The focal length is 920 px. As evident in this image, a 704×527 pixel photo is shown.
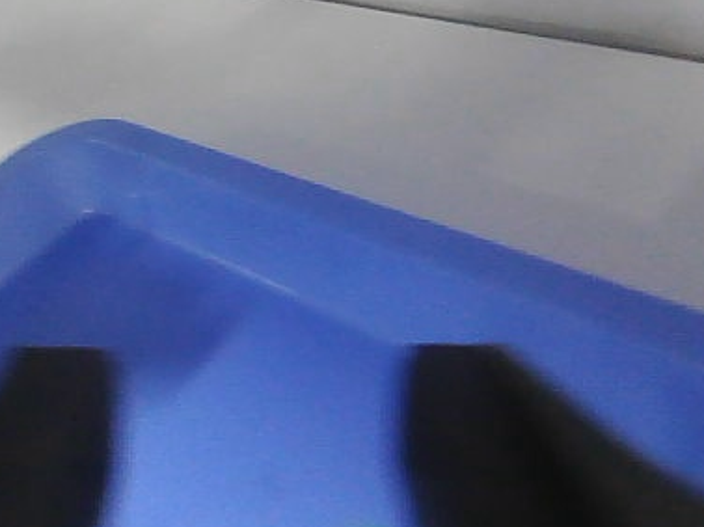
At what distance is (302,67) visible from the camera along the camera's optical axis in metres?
0.40

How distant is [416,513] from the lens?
105mm

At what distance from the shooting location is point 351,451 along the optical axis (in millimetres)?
247

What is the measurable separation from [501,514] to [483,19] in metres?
0.34

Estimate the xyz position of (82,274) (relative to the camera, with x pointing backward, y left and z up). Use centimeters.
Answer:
(-32.3, 9.6, -0.4)

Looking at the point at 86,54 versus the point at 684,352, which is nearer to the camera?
the point at 684,352

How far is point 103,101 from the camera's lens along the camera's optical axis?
0.42 m

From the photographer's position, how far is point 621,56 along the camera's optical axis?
0.35m

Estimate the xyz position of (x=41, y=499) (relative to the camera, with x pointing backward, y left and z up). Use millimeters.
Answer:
(-79, 27, -20)

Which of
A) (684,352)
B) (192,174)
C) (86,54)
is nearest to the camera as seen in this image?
(684,352)

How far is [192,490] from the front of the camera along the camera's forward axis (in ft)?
0.81

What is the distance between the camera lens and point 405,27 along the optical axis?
1.327 ft

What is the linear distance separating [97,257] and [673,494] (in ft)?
0.90

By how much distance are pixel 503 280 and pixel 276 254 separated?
82mm

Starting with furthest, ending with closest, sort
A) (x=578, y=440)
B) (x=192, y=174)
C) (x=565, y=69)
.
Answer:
(x=565, y=69)
(x=192, y=174)
(x=578, y=440)

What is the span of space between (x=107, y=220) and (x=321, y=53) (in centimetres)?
12.8

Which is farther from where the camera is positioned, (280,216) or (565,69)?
(565,69)

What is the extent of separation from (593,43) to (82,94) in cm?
23.5

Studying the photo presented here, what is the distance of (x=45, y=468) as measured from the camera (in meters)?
0.08

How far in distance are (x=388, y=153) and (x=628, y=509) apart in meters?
0.27

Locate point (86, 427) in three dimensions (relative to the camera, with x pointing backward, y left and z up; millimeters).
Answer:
(-94, 27, -17)

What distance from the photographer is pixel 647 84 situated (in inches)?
13.12

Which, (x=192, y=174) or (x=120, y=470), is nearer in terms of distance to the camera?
(x=120, y=470)
